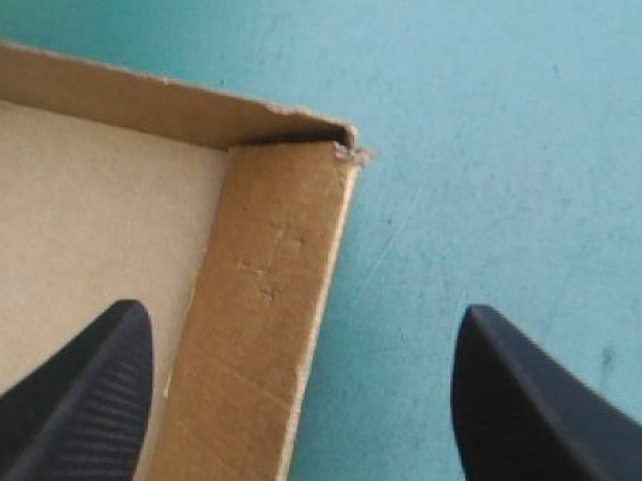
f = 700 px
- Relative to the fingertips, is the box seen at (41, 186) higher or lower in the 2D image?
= higher
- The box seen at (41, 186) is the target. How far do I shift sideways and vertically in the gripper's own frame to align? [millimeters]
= left by 124; down by 54
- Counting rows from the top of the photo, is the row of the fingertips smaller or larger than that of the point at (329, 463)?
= smaller
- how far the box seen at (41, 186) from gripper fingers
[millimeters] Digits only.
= 248
